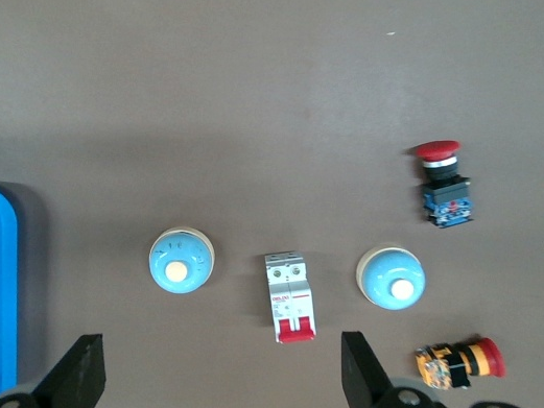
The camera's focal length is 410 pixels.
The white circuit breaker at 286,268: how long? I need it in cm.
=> Around 8.3 centimeters long.
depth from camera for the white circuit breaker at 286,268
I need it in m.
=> Roughly 0.371 meters from the viewpoint.
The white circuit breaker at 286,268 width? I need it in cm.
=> Around 3.5 centimeters across.
